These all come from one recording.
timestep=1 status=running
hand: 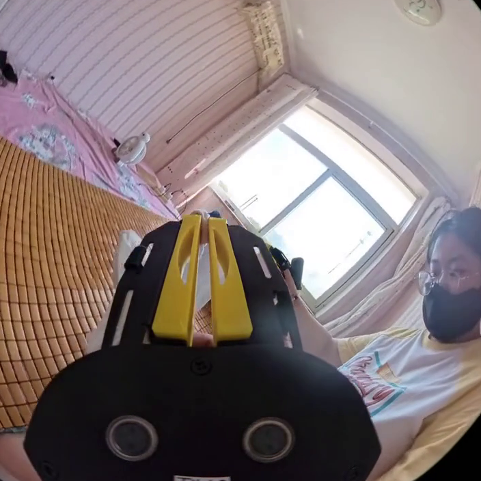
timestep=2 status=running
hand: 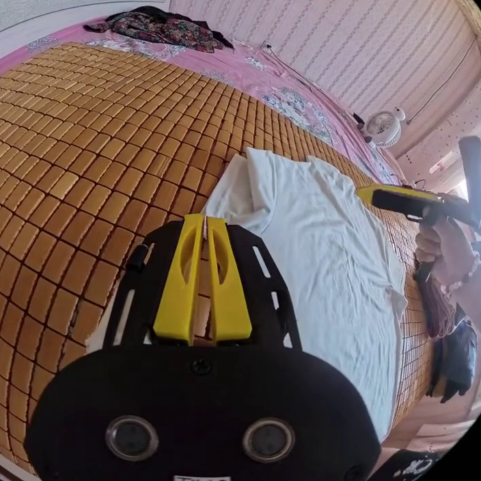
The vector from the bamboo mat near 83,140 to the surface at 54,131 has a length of 0.2ft.
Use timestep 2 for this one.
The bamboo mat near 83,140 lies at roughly 0.6ft from the camera.
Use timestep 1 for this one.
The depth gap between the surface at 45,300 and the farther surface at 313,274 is 5.8ft.
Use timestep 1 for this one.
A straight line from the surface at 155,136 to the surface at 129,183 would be 3.5ft long.
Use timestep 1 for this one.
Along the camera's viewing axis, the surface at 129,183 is 3.6ft out.
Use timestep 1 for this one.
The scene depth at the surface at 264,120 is 7.1ft.
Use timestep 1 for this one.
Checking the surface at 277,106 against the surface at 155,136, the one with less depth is the surface at 155,136.
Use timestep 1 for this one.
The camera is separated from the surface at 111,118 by 4.3ft.
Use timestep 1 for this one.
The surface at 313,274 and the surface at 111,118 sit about 8.5ft from each other.
